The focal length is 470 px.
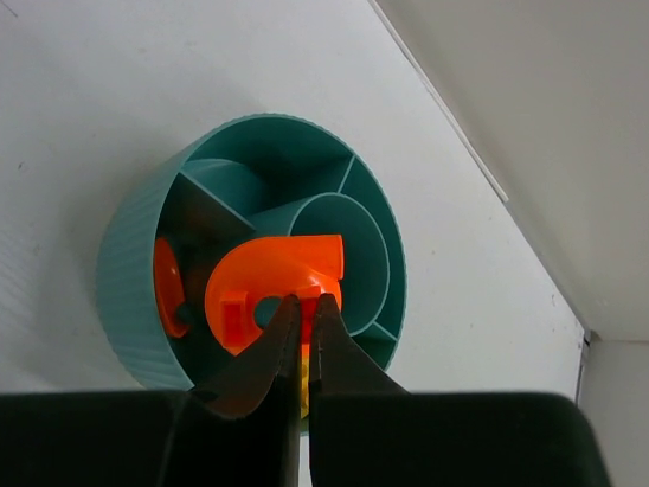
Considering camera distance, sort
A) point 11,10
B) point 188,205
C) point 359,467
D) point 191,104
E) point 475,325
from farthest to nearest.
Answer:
point 475,325, point 191,104, point 11,10, point 188,205, point 359,467

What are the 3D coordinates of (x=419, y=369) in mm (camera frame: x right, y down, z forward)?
(85, 111, 414)

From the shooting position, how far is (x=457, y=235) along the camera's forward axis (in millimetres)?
487

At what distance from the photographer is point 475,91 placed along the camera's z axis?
0.52 meters

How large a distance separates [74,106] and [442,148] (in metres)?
0.35

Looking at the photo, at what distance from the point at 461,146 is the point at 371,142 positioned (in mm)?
152

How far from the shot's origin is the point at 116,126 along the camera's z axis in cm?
26.6

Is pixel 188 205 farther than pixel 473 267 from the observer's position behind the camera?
No

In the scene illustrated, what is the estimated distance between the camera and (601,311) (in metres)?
0.69

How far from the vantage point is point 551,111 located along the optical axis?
0.49 m

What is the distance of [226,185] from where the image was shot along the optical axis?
28.4 cm

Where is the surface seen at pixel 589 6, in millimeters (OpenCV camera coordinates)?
(230, -206, 400)

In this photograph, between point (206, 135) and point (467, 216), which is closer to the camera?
point (206, 135)

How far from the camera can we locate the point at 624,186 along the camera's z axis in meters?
0.52

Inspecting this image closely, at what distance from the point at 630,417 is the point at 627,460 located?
0.196ft

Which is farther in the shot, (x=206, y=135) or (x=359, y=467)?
(x=206, y=135)

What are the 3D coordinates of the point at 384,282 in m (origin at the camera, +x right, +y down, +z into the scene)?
(0.029, 0.019, 0.223)

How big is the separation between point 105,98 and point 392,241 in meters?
0.18

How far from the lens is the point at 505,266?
54.5cm

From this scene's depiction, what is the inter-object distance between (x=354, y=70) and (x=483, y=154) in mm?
237

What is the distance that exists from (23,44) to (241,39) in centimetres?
14.1

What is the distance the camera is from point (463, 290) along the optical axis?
0.48 m

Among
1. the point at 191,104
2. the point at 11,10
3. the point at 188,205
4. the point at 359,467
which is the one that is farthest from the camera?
the point at 191,104
